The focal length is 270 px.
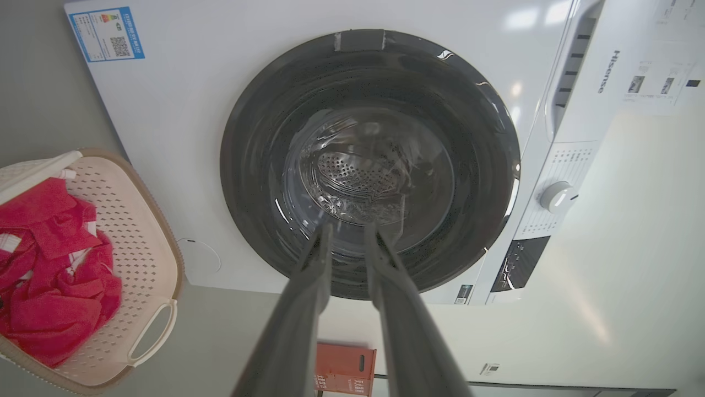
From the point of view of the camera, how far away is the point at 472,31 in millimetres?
396

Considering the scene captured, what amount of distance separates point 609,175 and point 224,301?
120.3 centimetres

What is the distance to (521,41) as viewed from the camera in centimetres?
40.4

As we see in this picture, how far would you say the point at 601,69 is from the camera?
1.402ft

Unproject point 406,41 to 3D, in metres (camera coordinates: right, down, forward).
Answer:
(0.079, -0.242, 0.387)

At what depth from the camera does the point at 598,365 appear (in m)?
1.07

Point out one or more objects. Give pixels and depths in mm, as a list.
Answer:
- washer (484, 49): 409 mm

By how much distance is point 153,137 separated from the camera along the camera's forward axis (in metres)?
0.51

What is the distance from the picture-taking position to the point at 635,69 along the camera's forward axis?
43.5 cm

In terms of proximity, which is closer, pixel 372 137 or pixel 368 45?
pixel 368 45

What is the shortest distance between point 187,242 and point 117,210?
0.20m

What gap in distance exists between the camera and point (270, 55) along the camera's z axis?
1.384 ft

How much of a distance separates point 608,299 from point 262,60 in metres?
1.21

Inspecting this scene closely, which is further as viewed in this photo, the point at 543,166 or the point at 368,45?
the point at 543,166

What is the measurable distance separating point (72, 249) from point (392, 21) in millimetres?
613

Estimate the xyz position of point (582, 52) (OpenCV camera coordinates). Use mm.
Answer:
(368, -249, 412)

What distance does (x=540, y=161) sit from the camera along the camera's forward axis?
0.51 m

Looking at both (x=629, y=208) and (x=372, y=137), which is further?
(x=629, y=208)
